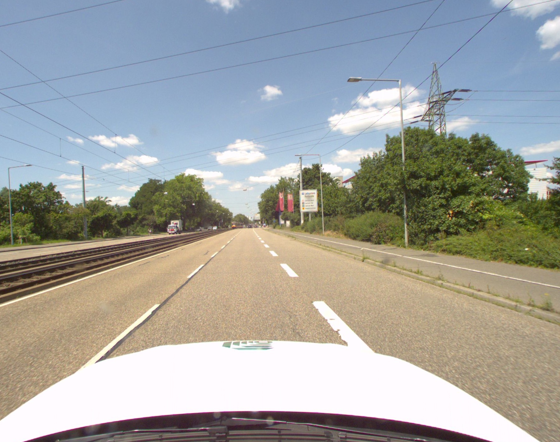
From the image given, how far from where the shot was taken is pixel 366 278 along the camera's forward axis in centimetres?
850

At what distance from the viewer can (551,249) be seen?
349 inches

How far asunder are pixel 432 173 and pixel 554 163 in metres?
9.25

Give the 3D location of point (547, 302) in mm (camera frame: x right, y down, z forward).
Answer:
(4214, 1292, 5465)

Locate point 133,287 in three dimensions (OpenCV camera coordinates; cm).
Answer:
(-362, 162, 712)

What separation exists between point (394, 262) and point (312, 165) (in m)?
63.4

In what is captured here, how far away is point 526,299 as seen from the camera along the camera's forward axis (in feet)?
19.1

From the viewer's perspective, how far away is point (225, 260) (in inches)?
502

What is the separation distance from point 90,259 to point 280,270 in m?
9.84

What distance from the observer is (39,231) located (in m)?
38.1

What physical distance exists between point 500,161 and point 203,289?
3174 cm

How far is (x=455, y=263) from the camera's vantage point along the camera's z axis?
10177 millimetres

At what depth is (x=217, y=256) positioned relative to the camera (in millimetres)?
14370

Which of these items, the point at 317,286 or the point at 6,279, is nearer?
the point at 317,286

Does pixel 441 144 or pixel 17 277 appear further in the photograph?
pixel 441 144

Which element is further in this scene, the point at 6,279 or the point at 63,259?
the point at 63,259

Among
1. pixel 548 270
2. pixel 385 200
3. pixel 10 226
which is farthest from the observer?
pixel 10 226

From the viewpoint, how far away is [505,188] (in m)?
31.5

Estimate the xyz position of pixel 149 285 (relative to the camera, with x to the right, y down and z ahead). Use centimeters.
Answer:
(-328, 160, 729)

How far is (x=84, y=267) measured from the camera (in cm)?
1072

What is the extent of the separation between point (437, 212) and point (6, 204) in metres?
45.5

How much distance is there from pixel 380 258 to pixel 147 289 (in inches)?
340

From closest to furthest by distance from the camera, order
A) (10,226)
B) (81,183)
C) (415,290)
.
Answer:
(415,290)
(10,226)
(81,183)
